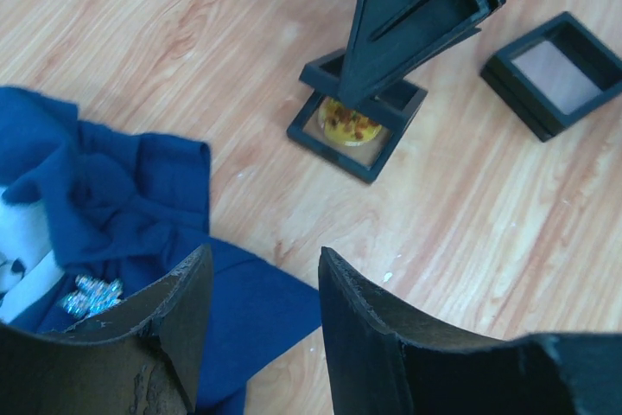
Would the gripper have to move left or right to meet the sparkly silver-blue leaf pin? left
Along the approach axis only, how far from the fingertips to the sparkly silver-blue leaf pin in metres? 0.017 m
Estimate depth: the blue cloth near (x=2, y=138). (in metres) 0.195 m
Estimate the left/right move needed to align the gripper with the blue cloth. (in metres) left: 0.140 m
